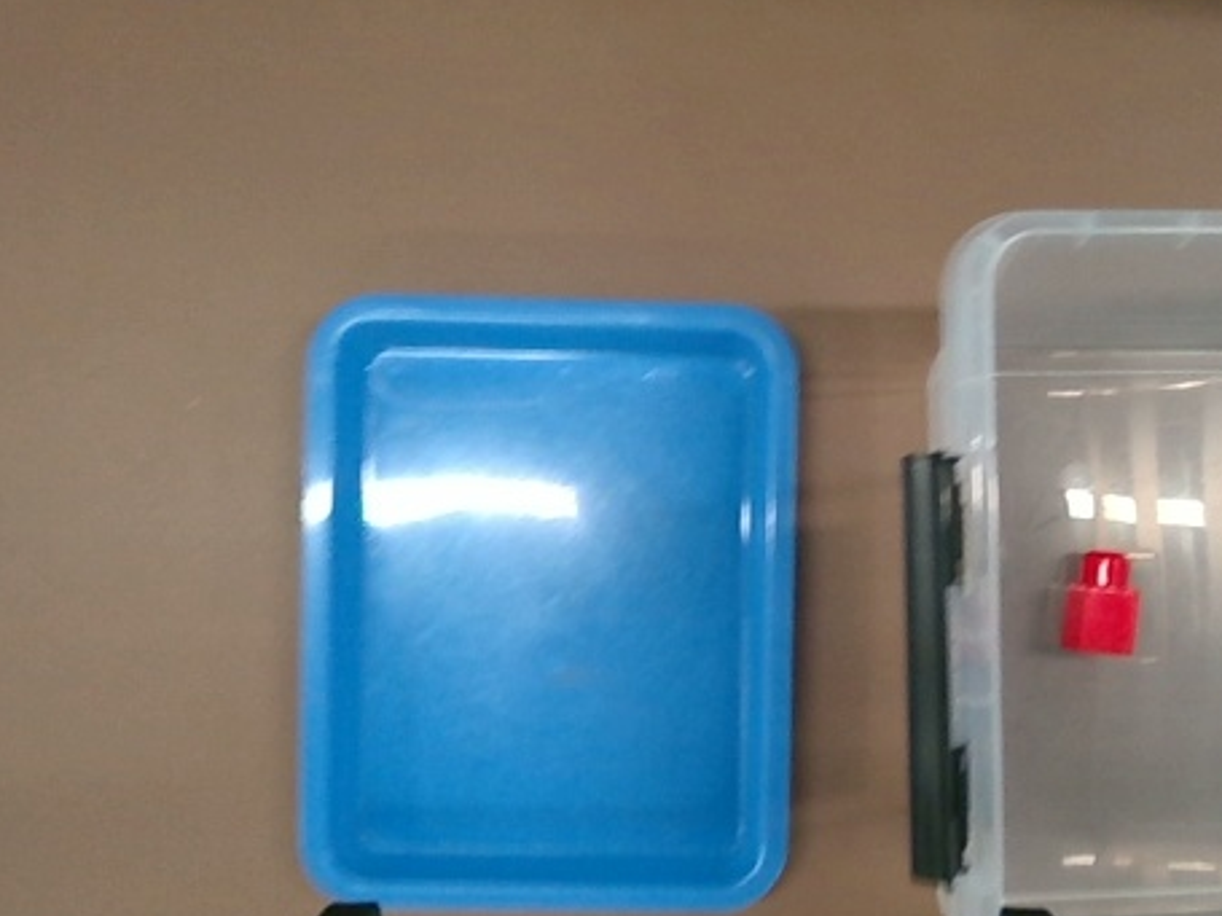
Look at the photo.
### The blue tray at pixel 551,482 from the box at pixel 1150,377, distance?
353 millimeters

